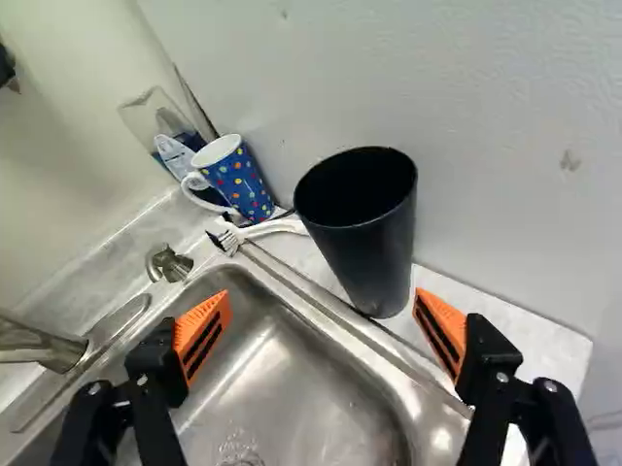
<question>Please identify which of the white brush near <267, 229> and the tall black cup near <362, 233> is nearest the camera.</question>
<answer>the tall black cup</answer>
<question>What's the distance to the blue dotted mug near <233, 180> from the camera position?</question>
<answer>0.365 m</answer>
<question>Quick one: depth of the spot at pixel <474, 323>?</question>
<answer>0.121 m</answer>
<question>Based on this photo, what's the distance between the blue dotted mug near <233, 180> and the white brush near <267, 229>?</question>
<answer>0.095 m</answer>
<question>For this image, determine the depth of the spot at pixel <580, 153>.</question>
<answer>0.120 m</answer>
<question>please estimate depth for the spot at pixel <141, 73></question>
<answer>0.373 m</answer>
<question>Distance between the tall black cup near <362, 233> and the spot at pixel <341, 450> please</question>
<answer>0.392 m</answer>
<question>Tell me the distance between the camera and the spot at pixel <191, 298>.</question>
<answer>0.408 m</answer>
